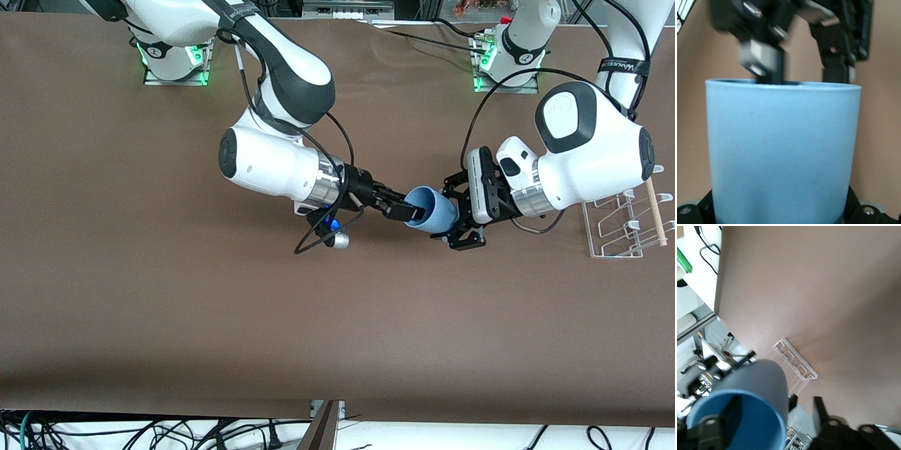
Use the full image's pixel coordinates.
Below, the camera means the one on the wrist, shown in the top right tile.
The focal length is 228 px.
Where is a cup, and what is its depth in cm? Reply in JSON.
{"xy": [783, 154], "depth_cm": 8.8}
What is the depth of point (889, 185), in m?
0.436
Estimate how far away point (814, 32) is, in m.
0.230
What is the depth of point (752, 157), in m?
0.088
